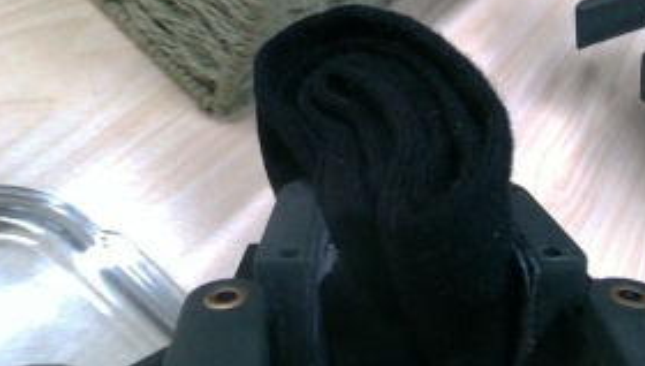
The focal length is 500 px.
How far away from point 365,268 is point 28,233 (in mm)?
110

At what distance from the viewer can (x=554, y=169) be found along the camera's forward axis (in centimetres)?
24.9

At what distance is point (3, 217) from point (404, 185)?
0.403 feet

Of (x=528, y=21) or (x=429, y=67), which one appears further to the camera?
(x=528, y=21)

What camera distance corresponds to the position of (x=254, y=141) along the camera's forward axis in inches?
7.42

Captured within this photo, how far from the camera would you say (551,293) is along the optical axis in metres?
0.070

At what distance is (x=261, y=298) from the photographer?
0.071 meters

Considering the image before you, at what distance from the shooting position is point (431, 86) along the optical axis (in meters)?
0.081

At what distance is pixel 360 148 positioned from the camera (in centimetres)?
8.2

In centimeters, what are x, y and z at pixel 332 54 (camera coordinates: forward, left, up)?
(9.0, -0.2, 2.3)

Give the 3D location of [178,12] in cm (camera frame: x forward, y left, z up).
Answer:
(16.1, 4.5, 5.4)

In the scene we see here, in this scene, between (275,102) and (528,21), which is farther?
(528,21)

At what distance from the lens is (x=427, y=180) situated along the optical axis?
0.241ft

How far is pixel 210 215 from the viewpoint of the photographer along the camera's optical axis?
170 millimetres

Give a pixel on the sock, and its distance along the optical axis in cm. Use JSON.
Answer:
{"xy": [388, 185], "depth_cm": 7.4}

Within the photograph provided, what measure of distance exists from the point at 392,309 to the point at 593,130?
253 mm

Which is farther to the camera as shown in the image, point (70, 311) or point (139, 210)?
point (139, 210)
